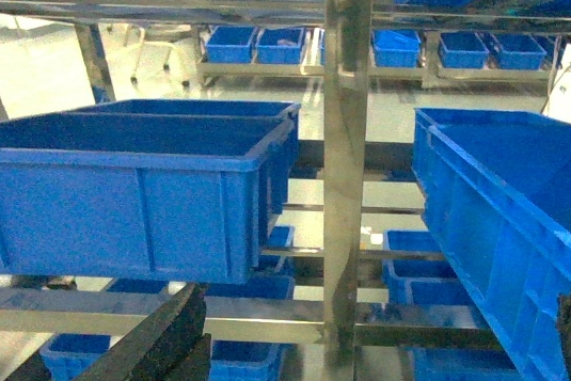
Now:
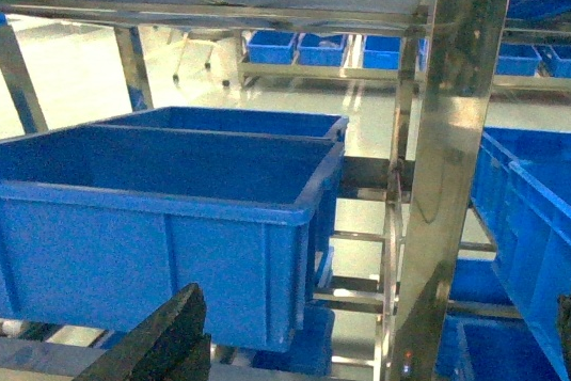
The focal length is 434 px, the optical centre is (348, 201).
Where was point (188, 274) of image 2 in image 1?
[160, 222]
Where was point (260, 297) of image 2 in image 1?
[221, 235]
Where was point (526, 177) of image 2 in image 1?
[440, 136]
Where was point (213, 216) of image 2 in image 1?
[178, 167]
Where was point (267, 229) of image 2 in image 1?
[223, 177]
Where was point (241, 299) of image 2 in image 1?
[205, 238]
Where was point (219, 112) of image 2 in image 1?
[178, 102]
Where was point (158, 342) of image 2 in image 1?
on the gripper
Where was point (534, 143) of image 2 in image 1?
[467, 121]
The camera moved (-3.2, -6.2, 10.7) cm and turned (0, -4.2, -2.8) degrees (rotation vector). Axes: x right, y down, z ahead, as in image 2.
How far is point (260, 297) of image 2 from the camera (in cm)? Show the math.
In image 1: (221, 235)
Lens distortion: small
With the camera's turn undone = (221, 235) rotated by (0, 4.2, 2.8) degrees = (253, 229)
Shift in y = 229 - 297 = -68 px
Pixels from centre = 229 - 201 = 28 px
Depth = (focal length * move down - pixels from centre * move ahead) / shift = (434 * (-6.2) - 28 * 10.7) / (-68) = (-2690.8 - 299.6) / (-68) = -2990.4 / (-68) = 44.0 cm
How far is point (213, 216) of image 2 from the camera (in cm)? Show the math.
In image 1: (178, 167)
Lens distortion: small
With the camera's turn undone = (178, 167) rotated by (0, 4.2, 2.8) degrees = (216, 161)
Shift in y = 161 - 216 = -55 px
Pixels from centre = 161 - 201 = -40 px
Depth = (focal length * move down - pixels from centre * move ahead) / shift = (434 * (-6.2) - (-40) * 10.7) / (-55) = (-2690.8 - (-428)) / (-55) = -2262.8 / (-55) = 41.1 cm
